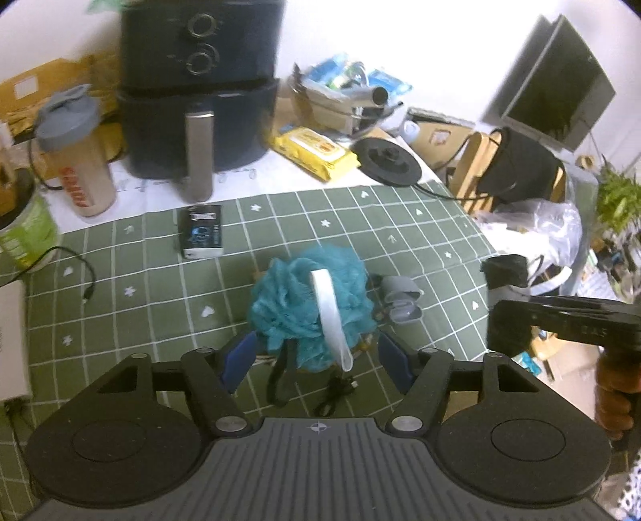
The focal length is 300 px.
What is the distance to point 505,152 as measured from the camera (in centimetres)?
55.5

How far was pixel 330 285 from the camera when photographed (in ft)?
0.83

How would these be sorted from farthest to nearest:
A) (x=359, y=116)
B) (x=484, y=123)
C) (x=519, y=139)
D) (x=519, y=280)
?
(x=484, y=123) → (x=519, y=139) → (x=359, y=116) → (x=519, y=280)

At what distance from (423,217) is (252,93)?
36.0 centimetres

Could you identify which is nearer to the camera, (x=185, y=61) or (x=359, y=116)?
(x=185, y=61)

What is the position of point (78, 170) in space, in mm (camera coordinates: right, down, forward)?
(-300, -121, 268)

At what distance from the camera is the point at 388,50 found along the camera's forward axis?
68.1cm

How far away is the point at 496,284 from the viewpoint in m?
0.22

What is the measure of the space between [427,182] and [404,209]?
0.12 m

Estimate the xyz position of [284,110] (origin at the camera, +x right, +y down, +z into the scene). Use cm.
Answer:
(-7.6, -35.1, 60.0)

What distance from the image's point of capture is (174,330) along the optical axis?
0.31 m

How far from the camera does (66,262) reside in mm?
304

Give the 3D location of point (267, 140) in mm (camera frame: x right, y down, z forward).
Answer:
(-86, -215, 467)

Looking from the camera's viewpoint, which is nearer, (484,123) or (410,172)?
(410,172)

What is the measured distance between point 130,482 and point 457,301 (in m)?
0.47

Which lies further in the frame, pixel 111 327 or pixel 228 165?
pixel 228 165

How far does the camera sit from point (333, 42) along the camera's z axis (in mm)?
625

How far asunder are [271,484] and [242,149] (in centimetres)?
46.4

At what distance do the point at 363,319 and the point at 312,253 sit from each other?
3.25 inches

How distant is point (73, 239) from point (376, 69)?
0.68m

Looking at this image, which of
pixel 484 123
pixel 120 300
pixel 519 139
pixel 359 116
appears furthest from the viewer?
pixel 484 123

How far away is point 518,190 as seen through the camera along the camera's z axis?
63.4 centimetres

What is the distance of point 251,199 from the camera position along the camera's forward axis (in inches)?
17.36
